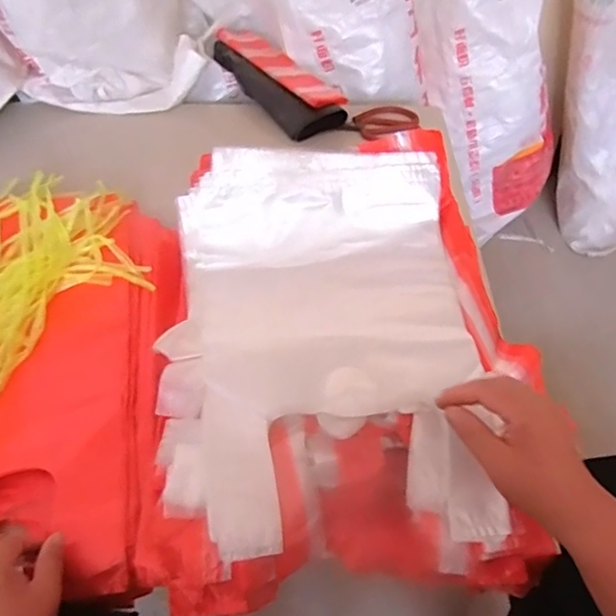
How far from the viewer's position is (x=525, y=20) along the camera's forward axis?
108.0 centimetres

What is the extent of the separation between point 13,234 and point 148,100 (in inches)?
15.76

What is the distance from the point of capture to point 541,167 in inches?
51.26

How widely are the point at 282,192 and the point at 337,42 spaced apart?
551 millimetres

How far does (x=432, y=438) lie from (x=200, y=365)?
0.768ft

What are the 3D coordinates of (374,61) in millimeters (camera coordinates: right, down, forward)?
(125, -456, 1042)

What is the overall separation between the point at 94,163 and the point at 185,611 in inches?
29.82

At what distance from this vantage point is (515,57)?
3.661 ft

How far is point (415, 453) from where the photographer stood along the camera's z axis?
1.632ft

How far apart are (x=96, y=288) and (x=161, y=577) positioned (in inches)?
14.63

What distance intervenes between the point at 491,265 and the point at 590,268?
9.41 inches

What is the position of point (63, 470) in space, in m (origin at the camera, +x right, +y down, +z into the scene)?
(-0.249, 0.167, 0.542)

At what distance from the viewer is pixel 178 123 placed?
1.018m

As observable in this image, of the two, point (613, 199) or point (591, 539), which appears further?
point (613, 199)

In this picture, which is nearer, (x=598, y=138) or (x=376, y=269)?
(x=376, y=269)

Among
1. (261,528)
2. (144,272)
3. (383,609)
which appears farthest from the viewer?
(383,609)

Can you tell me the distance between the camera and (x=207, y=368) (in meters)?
0.519

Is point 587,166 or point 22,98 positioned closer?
point 22,98

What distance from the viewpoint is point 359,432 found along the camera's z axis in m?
0.507

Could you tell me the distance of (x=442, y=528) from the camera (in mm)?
477

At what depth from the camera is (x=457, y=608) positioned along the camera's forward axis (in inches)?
30.61

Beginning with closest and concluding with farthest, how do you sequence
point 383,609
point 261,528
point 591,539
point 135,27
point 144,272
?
point 591,539 → point 261,528 → point 144,272 → point 383,609 → point 135,27

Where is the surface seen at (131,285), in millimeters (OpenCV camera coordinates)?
(-228, -27, 706)
